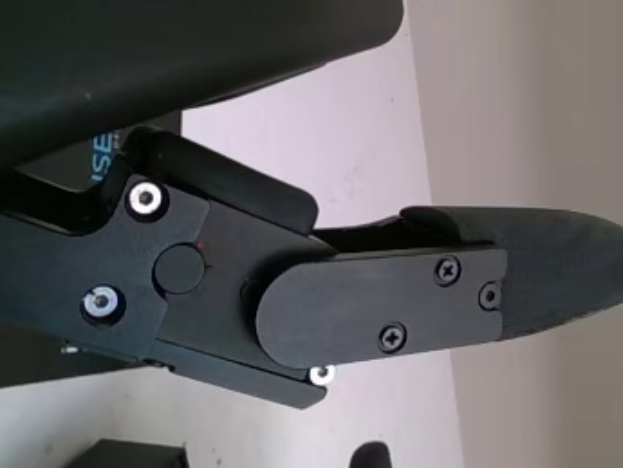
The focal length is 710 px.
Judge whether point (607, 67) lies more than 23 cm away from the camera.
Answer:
Yes
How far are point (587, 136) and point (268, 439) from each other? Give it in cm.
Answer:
Roughly 36.2 cm
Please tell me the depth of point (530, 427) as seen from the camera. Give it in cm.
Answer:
Roughly 67.9 cm
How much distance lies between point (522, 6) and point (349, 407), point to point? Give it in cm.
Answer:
Roughly 33.8 cm
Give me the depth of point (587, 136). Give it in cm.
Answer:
Roughly 56.3 cm
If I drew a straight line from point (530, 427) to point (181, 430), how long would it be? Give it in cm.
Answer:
Roughly 46.6 cm
